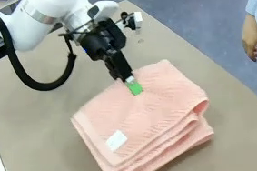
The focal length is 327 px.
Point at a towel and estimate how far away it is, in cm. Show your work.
Position in the image: (142, 125)
Endpoints: (91, 153), (199, 88)
Size in pixels = √((199 - 91)² + (153 - 88)²) = 126 px
True size ≈ 25.8 cm
Depth = focal length × true size / size in pixels = 327 × 25.8 / 126 = 67.0 cm
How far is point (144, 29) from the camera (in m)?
0.985
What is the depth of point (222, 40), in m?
2.339
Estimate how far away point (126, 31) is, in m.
0.990
